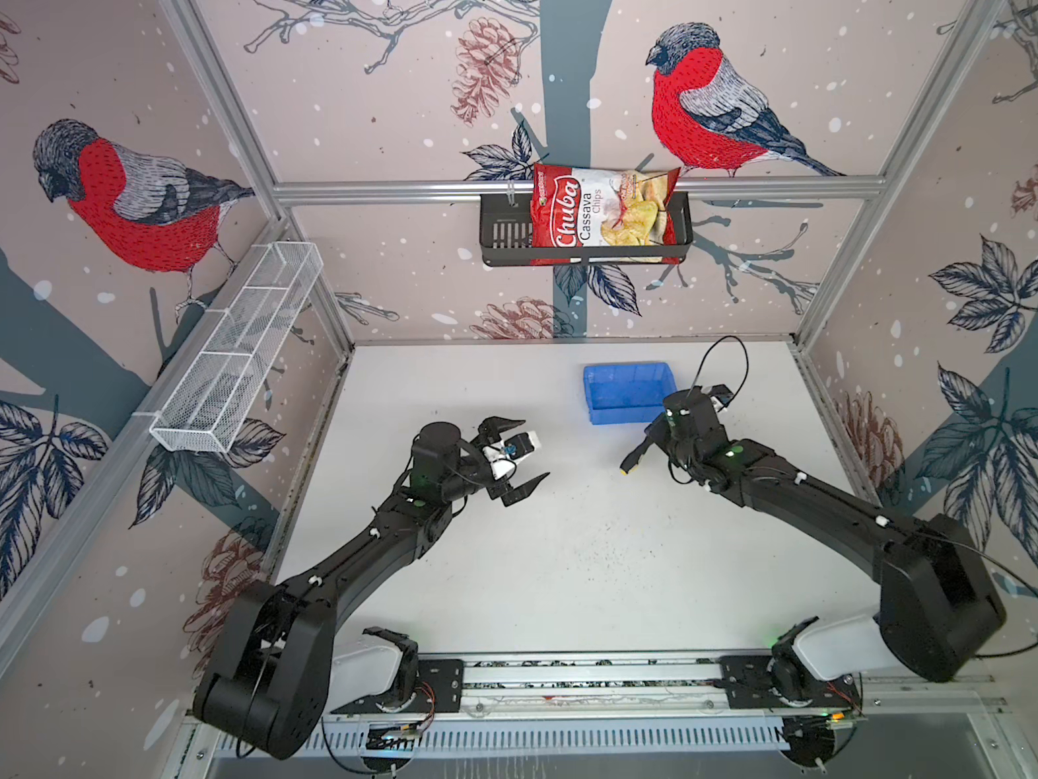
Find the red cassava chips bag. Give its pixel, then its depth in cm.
(574, 206), 89.1 cm
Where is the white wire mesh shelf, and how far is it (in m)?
(215, 397), 0.726 m
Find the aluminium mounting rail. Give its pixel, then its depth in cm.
(499, 686), 75.9 cm
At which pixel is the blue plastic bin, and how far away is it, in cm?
(617, 394), 111.0 cm
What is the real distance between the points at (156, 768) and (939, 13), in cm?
163.7
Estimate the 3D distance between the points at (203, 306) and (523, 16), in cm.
69.7
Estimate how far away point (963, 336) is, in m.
0.77
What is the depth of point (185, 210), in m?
0.76
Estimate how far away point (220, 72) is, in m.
0.78
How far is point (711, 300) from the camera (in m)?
1.20
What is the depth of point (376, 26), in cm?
76.7
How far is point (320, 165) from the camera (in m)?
0.91
